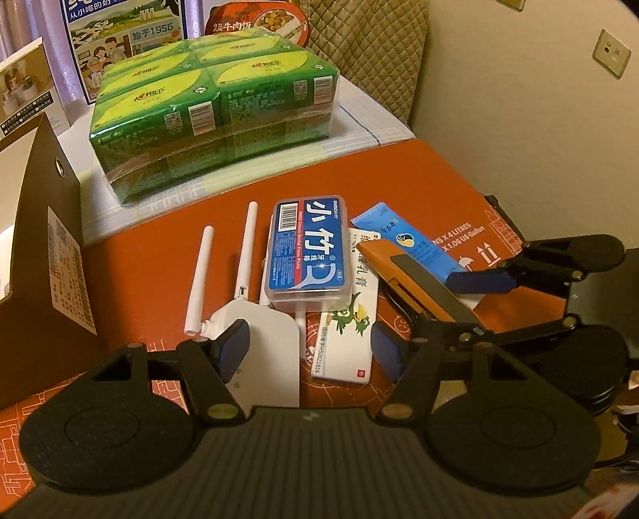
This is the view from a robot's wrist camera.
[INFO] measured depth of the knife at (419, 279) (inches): 8.1
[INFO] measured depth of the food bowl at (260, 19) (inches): 17.3
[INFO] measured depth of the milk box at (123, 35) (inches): 13.3
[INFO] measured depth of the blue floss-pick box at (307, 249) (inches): 7.8
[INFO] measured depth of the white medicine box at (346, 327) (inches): 7.9
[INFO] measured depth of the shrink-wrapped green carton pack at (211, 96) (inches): 9.5
